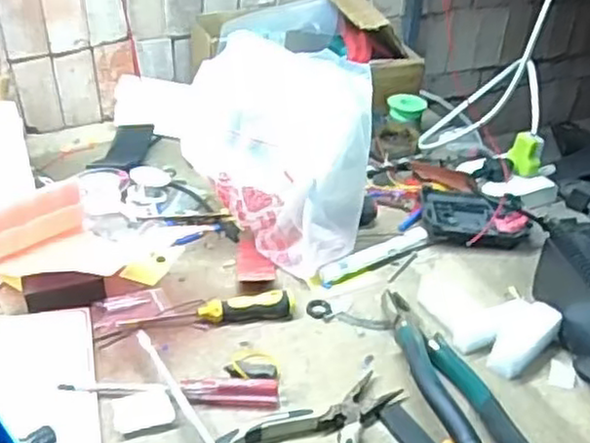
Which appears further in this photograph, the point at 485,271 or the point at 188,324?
the point at 485,271

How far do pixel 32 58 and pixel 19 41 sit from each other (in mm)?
27

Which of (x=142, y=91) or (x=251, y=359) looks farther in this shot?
(x=142, y=91)

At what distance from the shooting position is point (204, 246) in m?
0.737

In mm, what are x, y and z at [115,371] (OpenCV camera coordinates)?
(-149, 124, 584)

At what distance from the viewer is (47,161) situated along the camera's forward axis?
85.5cm

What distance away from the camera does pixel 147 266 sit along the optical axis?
2.312 feet

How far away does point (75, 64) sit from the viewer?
92.5 centimetres

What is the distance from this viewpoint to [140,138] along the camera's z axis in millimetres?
886

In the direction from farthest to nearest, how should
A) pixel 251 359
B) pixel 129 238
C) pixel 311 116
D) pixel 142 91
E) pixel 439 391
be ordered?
1. pixel 142 91
2. pixel 129 238
3. pixel 311 116
4. pixel 251 359
5. pixel 439 391

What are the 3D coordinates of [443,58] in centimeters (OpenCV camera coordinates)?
(24.7, -27.2, 118.8)

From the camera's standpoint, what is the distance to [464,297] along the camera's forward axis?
0.657 meters

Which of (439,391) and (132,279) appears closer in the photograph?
(439,391)

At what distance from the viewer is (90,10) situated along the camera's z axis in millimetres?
894

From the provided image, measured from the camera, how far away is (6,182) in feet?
2.514

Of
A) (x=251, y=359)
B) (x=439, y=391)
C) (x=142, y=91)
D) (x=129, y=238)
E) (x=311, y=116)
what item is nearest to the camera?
(x=439, y=391)

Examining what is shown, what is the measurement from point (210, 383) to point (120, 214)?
27.6 centimetres

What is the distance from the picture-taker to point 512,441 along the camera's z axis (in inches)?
20.44

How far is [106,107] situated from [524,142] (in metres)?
0.539

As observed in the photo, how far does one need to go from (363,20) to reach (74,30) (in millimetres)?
368

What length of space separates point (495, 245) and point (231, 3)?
488 mm

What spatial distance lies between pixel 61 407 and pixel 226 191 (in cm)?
25.4

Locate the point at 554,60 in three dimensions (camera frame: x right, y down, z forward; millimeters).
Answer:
(482, -298, 1331)
